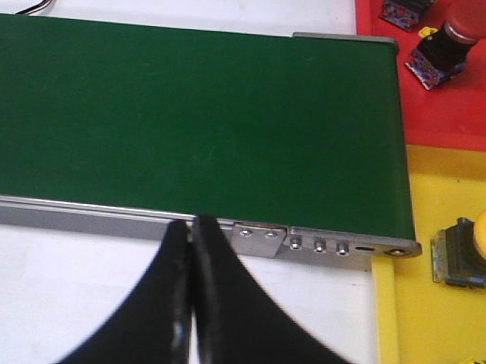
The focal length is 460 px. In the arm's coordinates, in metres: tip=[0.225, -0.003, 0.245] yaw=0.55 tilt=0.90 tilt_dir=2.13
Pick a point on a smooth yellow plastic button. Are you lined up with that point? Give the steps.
Smooth yellow plastic button: at (482, 230)
Spot straight below the gripper: (207, 339)
Gap right in the image ≈ 0.164 m
Gap up in the image ≈ 0.054 m
Image right, in the arm's axes = (cos(yaw), sin(yaw)) = (cos(0.55), sin(0.55)) = (0.853, 0.523)
Image up, in the arm's axes = (-sin(yaw), cos(yaw)) = (-0.523, 0.853)
Move = gap right × image right + gap up × image up = 0.164 × (0.853, 0.523) + 0.054 × (-0.523, 0.853) = (0.112, 0.132) m
Target = tip + move = (0.225, -0.003) + (0.112, 0.132) = (0.337, 0.129) m
Length of the move = √(0.112² + 0.132²) = 0.173 m
Lined up (within 0.02 m)? 0.173 ≥ 0.02, so no
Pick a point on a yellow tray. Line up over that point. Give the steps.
Yellow tray: at (432, 322)
Spot straight below the gripper: (207, 339)
Gap right in the image ≈ 0.154 m
Gap up in the image ≈ 0.016 m
Image right, in the arm's axes = (cos(yaw), sin(yaw)) = (cos(0.55), sin(0.55)) = (0.853, 0.523)
Image up, in the arm's axes = (-sin(yaw), cos(yaw)) = (-0.523, 0.853)
Move = gap right × image right + gap up × image up = 0.154 × (0.853, 0.523) + 0.016 × (-0.523, 0.853) = (0.123, 0.094) m
Target = tip + move = (0.225, -0.003) + (0.123, 0.094) = (0.348, 0.091) m
Length of the move = √(0.123² + 0.094²) = 0.155 m
Lined up before the move (within 0.02 m)? 0.155 ≥ 0.02, so no
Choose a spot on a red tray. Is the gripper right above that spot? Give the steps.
Red tray: at (450, 115)
Spot straight below the gripper: (207, 339)
Gap right in the image ≈ 0.212 m
Gap up in the image ≈ 0.177 m
Image right, in the arm's axes = (cos(yaw), sin(yaw)) = (cos(0.55), sin(0.55)) = (0.853, 0.523)
Image up, in the arm's axes = (-sin(yaw), cos(yaw)) = (-0.523, 0.853)
Move = gap right × image right + gap up × image up = 0.212 × (0.853, 0.523) + 0.177 × (-0.523, 0.853) = (0.088, 0.262) m
Target = tip + move = (0.225, -0.003) + (0.088, 0.262) = (0.313, 0.259) m
Length of the move = √(0.088² + 0.262²) = 0.276 m
Lined up (within 0.02 m)? 0.276 ≥ 0.02, so no
